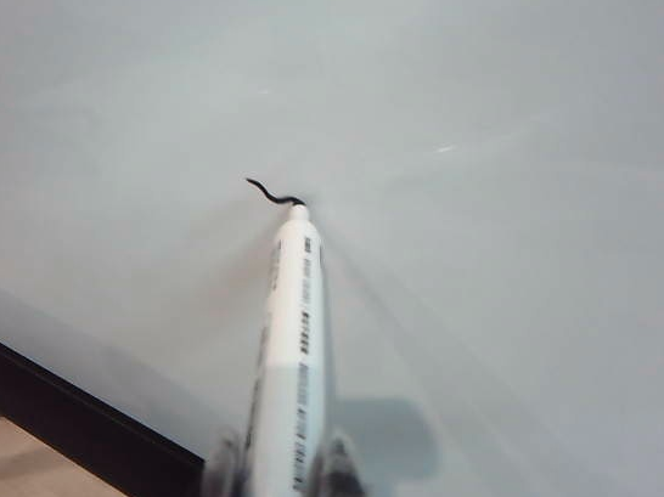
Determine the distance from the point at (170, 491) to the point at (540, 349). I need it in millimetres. 251 millimetres or so.
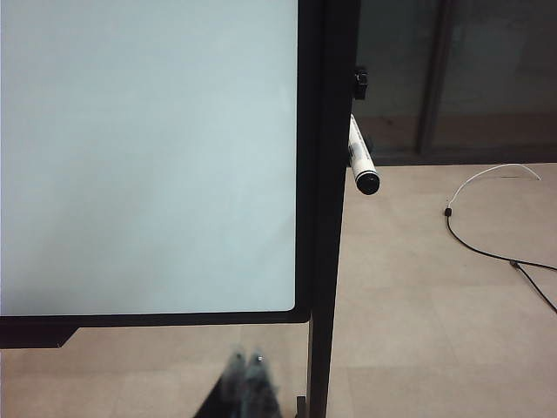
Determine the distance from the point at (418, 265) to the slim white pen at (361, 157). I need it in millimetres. 1322 millimetres or so.
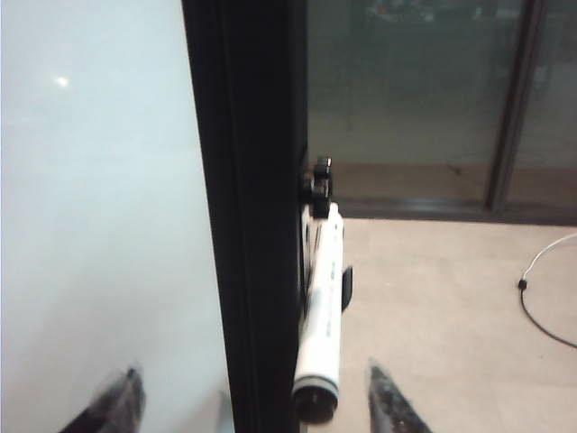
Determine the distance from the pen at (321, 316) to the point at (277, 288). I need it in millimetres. 20 millimetres or so.
